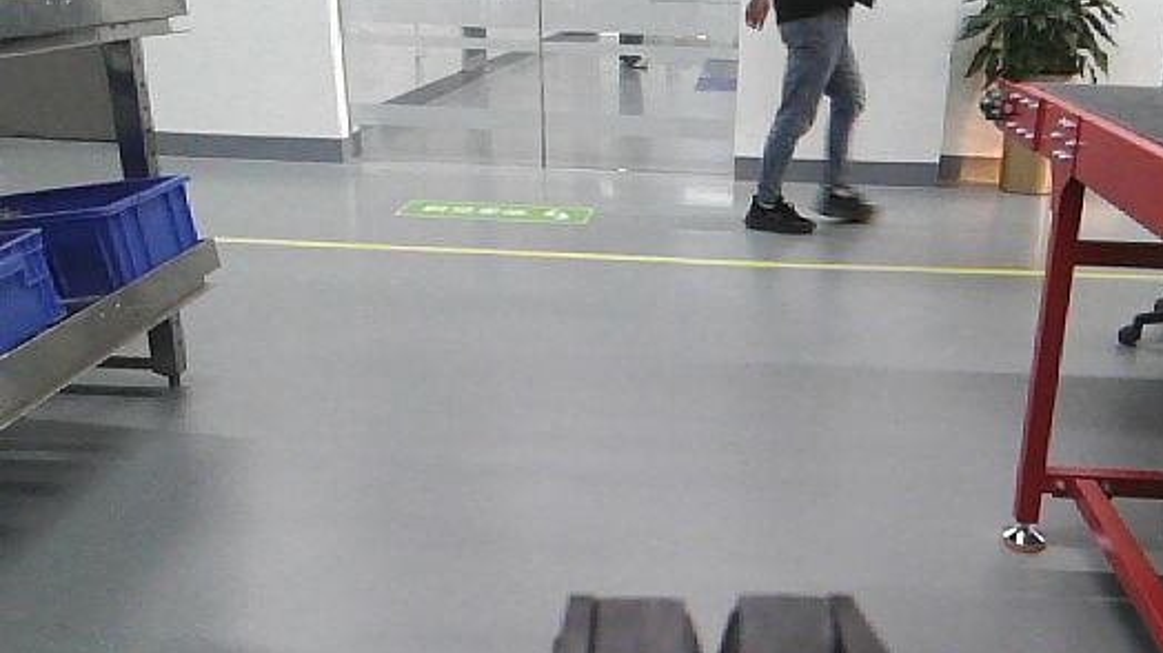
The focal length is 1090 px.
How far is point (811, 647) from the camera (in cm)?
10.4
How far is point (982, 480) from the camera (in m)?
2.245
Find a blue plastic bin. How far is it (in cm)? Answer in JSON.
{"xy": [32, 307], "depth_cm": 187.2}
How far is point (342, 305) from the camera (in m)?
3.183
